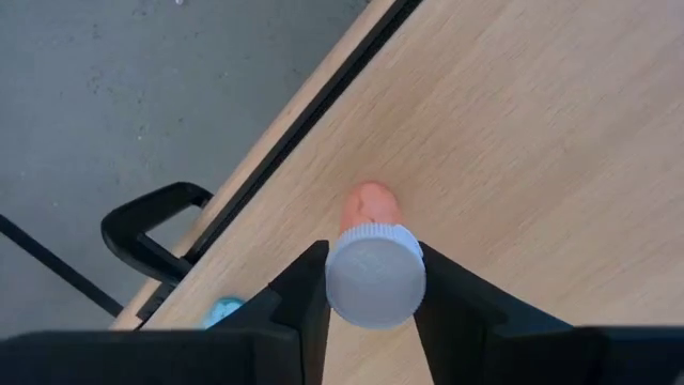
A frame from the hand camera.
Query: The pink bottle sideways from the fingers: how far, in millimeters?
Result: 3 to the left
